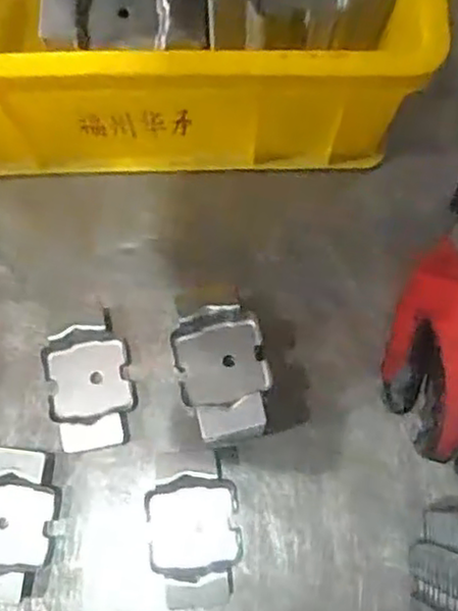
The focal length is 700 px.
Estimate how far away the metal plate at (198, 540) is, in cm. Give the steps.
Edges: (185, 451), (200, 608)
Real size ≈ 9.7 cm
Size in the image = √((200 - 185)² + (608 - 451)²) = 158 px
Distance = focal length × real size / size in the image = 700 × 9.7 / 158 = 43.0 cm
